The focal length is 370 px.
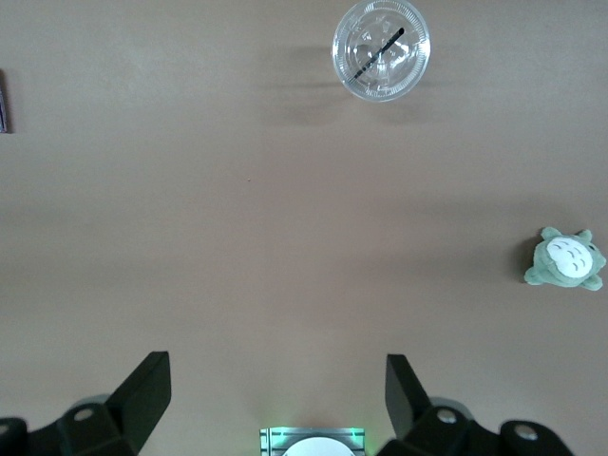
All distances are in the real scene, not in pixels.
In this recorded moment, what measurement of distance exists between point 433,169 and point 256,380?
1.486 ft

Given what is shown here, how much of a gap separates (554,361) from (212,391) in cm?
58.9

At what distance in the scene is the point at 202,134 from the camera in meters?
0.53

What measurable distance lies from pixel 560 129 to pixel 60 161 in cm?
72.9

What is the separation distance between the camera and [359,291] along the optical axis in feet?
1.93

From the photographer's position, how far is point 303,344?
2.012 feet

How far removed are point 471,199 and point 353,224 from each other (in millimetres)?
180

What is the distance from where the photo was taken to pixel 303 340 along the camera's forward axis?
611 mm

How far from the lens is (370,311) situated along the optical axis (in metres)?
0.60

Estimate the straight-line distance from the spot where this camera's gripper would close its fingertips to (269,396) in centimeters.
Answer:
53.4

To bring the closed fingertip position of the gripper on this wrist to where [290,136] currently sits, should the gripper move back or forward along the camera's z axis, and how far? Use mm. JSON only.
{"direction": "forward", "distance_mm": 363}

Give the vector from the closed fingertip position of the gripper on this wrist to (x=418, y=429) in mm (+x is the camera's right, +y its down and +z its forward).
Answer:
(42, -4, -63)

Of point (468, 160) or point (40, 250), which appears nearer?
point (468, 160)

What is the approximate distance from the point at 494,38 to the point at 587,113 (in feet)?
0.57

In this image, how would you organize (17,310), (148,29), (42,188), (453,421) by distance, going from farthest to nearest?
(17,310) > (42,188) > (148,29) > (453,421)

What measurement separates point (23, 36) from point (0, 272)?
35.9cm

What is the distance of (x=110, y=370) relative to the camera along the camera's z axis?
632mm

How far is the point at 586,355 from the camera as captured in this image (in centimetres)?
61.4

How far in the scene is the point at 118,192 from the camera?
0.55 meters

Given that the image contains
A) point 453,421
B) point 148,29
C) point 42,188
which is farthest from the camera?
point 42,188

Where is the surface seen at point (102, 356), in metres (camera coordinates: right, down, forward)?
(-0.350, 0.218, 0.624)

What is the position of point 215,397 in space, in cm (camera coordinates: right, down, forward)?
(-16.0, 29.6, 64.3)

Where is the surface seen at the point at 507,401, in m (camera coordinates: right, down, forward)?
(0.354, 0.302, 0.640)

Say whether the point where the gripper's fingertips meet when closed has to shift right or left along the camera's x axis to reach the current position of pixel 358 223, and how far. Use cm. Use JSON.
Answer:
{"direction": "right", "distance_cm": 9.0}

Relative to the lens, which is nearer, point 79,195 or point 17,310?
point 79,195

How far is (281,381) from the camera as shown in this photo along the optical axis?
2.076ft

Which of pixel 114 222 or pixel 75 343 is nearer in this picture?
pixel 114 222
